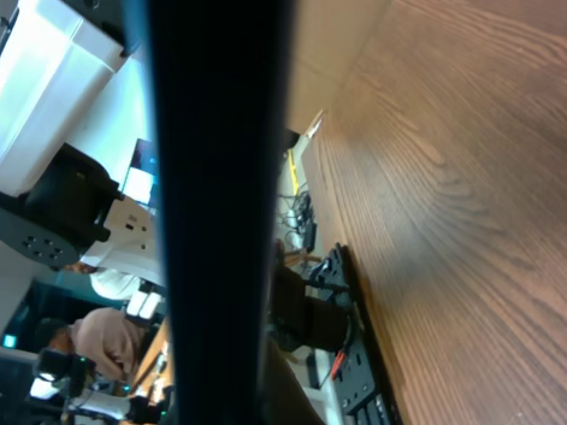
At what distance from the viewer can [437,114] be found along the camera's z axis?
22.09 inches

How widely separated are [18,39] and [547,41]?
491mm

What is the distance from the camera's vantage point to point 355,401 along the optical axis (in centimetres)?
6.9

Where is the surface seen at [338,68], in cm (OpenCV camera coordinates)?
(12.6, -33.5, 91.6)

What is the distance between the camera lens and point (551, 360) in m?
0.31

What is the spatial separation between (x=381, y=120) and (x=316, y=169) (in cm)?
24.0

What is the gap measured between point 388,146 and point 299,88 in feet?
1.17

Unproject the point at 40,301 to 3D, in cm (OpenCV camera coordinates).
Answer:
(-316.6, 116.1, 482.2)

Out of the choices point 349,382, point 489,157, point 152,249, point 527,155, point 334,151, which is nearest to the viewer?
point 349,382

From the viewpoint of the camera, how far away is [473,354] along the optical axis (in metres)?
0.38

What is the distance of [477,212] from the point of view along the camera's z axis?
17.08 inches

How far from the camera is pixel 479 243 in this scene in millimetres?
415

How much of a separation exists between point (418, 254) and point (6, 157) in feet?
1.45

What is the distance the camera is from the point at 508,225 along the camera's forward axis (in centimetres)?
39.2

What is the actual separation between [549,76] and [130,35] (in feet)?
1.34

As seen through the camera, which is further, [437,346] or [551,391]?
[437,346]

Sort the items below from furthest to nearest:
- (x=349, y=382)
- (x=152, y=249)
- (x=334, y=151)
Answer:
(x=334, y=151) → (x=152, y=249) → (x=349, y=382)

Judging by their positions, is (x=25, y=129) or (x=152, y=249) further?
(x=152, y=249)

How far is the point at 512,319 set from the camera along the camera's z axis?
13.95 inches

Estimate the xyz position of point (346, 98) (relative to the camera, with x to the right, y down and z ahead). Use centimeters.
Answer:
(14.0, -25.9, 89.7)

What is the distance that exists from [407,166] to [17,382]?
5541 mm

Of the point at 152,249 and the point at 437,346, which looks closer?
the point at 152,249

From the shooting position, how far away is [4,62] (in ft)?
0.75
